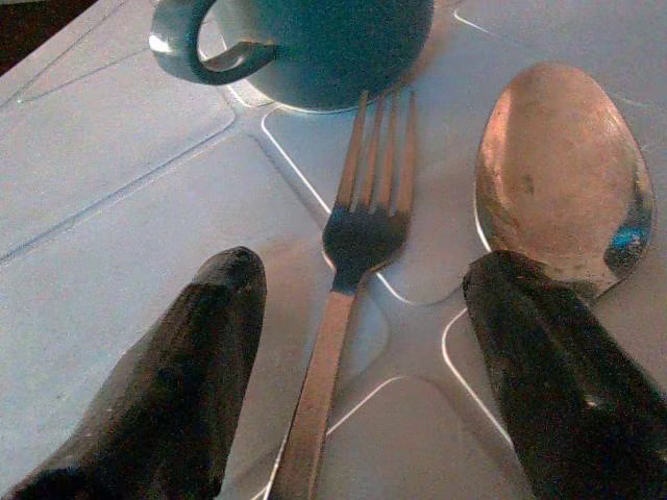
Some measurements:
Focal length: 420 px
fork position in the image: column 349, row 301
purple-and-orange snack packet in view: No
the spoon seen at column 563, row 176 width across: 4.5 cm
